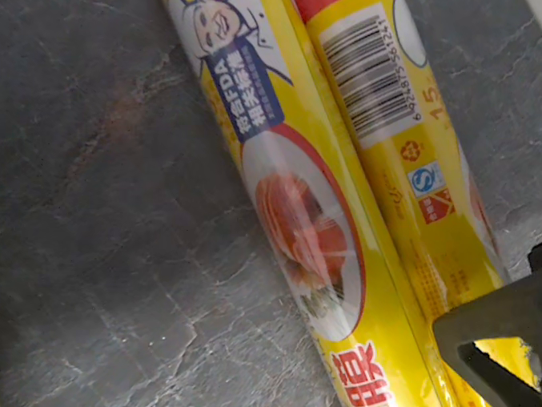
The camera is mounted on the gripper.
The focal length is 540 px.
the surface at [355, 371] or the surface at [138, 102] in front: the surface at [355, 371]
range to the surface at [117, 289]: 19.5 centimeters
more distant of the surface at [363, 213] / the surface at [529, 208]: the surface at [529, 208]
direct distance the surface at [106, 58]–the surface at [363, 213]: 10.2 centimeters
